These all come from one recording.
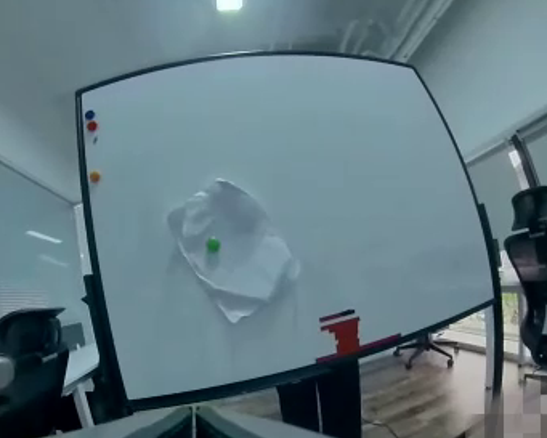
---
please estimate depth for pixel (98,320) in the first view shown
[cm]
Approx. 39.9 cm.
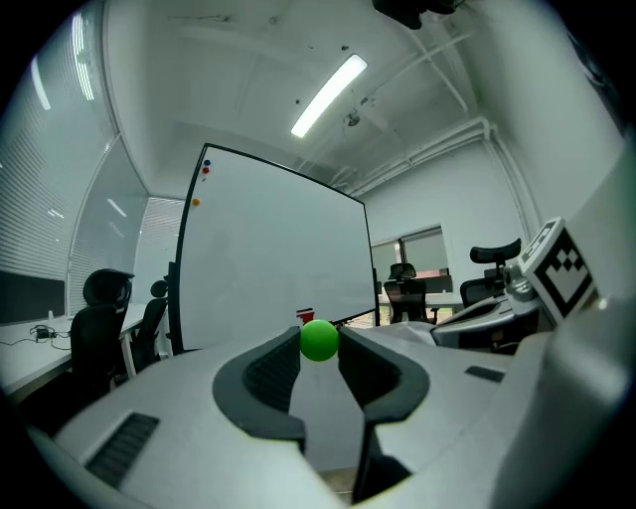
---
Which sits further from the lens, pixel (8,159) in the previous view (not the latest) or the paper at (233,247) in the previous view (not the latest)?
Pixel (8,159) in the previous view (not the latest).
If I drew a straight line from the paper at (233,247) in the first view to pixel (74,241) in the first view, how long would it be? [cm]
Approx. 250.6 cm.
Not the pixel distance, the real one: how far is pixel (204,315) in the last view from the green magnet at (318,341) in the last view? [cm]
Approx. 55.4 cm.
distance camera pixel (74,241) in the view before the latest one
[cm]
Approx. 203.1 cm.
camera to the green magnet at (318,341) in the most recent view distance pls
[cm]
Approx. 10.4 cm.
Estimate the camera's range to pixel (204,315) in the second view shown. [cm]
Approx. 44.4 cm.
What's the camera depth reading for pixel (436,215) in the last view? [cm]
Approx. 190.8 cm.
